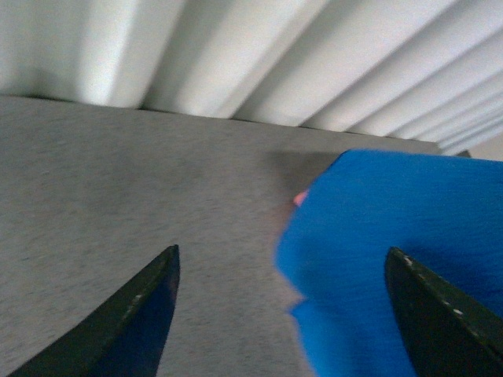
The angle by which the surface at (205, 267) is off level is 0°.
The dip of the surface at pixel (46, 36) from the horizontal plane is 85°.
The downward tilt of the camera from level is 46°.
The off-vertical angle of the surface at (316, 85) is 12°.
